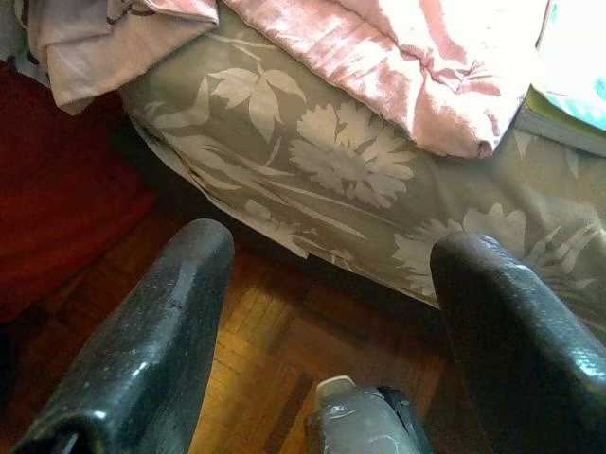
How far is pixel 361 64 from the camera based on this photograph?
29.6 cm

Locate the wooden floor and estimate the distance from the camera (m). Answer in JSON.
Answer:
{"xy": [257, 331], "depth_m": 0.645}

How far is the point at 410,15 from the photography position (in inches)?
11.79

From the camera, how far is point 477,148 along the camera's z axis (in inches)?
10.24

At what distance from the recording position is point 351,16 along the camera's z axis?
306 millimetres

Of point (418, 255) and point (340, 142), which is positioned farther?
point (418, 255)

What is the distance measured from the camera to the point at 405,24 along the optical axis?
296mm

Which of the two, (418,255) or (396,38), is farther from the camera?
(418,255)

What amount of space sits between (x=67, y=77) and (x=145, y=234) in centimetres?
44.0

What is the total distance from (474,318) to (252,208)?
1.342 ft

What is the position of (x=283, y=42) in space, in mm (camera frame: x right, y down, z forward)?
(-17, -151, 314)

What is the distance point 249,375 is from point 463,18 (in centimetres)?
55.9

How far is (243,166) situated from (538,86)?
26.8 cm

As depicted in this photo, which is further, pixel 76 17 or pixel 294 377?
pixel 294 377

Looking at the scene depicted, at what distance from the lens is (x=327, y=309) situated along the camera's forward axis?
25.73 inches

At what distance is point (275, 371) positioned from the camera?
0.618m

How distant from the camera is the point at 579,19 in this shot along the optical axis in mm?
309

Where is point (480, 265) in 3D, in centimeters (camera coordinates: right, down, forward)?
(3.6, 0.8, 8.0)
